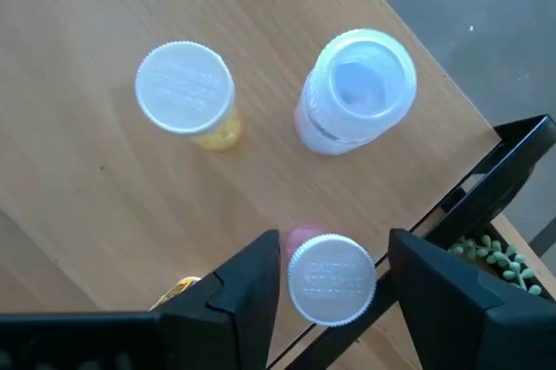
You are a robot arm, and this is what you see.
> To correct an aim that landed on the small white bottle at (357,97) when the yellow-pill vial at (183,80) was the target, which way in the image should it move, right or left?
left
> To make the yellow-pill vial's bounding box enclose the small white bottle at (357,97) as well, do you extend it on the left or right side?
right
